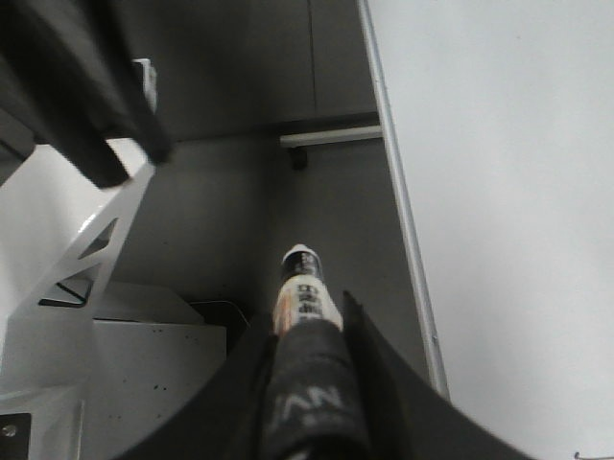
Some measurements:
proximity winner point (209, 439) vs the marker near (302, 288)	point (209, 439)
direct distance the marker near (302, 288)–point (53, 138) (centimeters)	10
point (53, 138) camera distance (centimeters)	15
